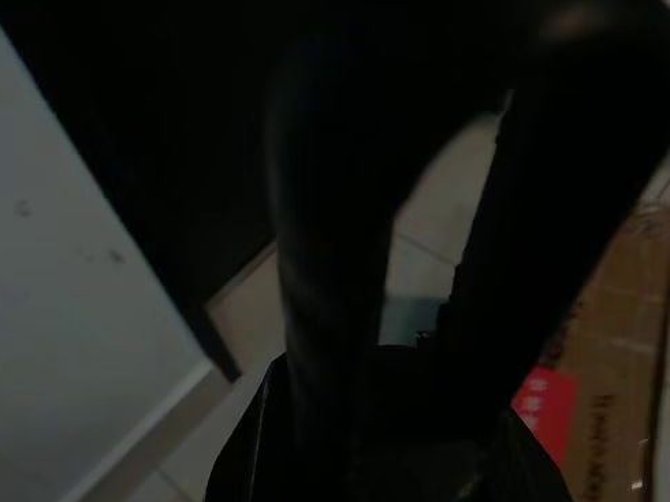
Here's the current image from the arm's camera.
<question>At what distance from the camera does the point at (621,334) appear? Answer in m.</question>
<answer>0.591</answer>
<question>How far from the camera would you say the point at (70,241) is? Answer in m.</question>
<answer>0.525</answer>
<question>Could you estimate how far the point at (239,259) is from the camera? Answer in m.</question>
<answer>0.938</answer>
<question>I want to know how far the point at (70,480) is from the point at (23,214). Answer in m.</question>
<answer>0.396</answer>
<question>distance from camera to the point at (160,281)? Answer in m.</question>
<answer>0.665</answer>
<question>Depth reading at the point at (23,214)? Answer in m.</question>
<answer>0.473</answer>
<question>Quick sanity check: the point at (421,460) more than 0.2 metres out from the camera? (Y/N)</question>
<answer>N.</answer>
